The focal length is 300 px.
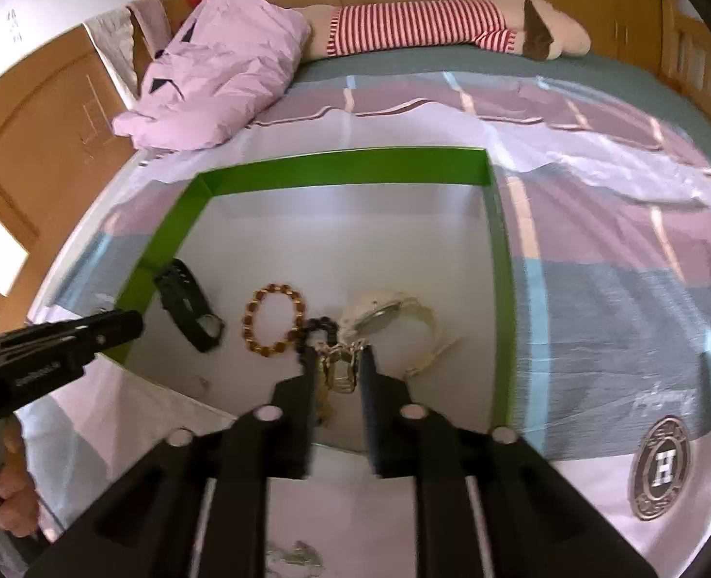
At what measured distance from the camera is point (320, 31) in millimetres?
604

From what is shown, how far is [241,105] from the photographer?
448mm

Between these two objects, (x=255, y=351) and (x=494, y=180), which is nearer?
(x=494, y=180)

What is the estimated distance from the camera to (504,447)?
2.50 inches

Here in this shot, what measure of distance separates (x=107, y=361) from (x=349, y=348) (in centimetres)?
30.1

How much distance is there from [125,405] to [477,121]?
50.2 centimetres

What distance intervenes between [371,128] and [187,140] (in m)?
0.336

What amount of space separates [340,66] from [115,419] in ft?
2.733

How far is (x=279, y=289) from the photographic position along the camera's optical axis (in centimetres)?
24.4

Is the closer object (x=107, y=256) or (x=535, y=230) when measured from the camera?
(x=535, y=230)

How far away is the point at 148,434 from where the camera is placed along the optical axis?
0.191m

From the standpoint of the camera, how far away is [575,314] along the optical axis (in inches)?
7.04

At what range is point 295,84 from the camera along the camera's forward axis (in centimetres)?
57.1

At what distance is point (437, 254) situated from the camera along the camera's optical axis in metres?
0.233

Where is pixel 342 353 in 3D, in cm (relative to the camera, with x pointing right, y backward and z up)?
(-0.6, -13.4, -2.9)

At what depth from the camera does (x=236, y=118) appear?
448mm

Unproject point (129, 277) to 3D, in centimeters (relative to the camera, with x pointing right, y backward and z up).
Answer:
(-18.8, -19.7, 0.8)

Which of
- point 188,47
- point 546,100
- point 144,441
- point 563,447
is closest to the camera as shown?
point 563,447

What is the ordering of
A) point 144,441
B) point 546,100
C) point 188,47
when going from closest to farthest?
point 144,441
point 546,100
point 188,47

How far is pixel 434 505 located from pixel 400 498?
125mm

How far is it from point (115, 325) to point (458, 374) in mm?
217

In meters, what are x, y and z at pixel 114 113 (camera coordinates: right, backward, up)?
(-0.581, -0.447, 0.425)
